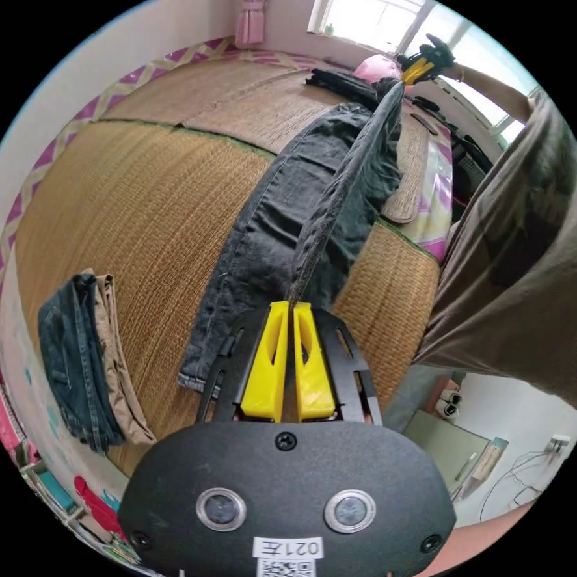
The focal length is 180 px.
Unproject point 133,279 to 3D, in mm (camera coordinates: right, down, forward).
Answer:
(-400, -30, 374)

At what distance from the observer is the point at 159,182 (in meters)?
0.429

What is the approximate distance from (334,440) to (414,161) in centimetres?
100.4

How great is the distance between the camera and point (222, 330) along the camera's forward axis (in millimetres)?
372

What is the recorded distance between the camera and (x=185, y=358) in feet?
1.136

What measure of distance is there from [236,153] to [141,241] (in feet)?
1.250

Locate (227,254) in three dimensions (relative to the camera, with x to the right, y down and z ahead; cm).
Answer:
(-13.8, -7.9, 40.0)

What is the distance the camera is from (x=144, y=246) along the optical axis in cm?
39.1

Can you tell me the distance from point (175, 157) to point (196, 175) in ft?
0.508

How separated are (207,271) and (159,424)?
1.369ft

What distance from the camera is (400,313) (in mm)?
414

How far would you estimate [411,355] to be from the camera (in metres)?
0.391

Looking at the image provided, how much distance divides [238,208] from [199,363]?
0.373 meters

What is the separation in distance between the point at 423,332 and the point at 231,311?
493mm

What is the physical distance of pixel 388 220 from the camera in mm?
492

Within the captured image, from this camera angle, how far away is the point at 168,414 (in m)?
0.327

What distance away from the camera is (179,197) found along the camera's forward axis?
423mm

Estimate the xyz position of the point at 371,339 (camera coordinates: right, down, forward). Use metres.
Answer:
(0.197, 0.121, 0.400)
